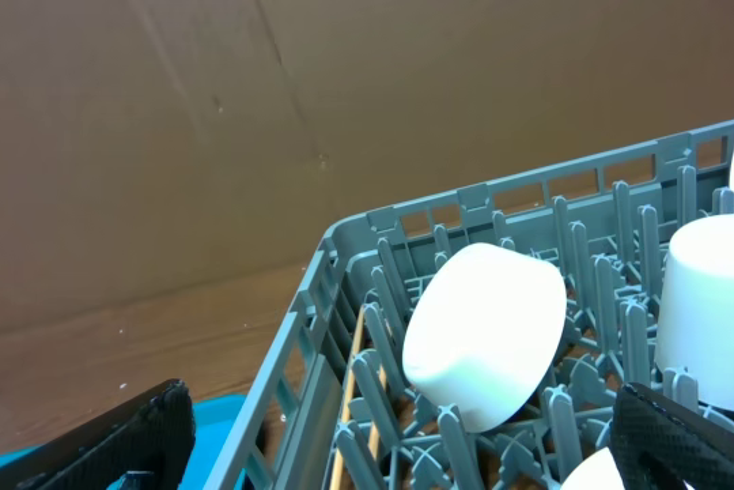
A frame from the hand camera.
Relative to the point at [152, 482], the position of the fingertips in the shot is higher.
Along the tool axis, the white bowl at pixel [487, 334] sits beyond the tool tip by 12 cm.
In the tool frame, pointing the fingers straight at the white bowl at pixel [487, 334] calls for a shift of 4 cm to the right and 7 cm down.
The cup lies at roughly 21 cm from the camera.
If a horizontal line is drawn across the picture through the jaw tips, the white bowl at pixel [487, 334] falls above it.
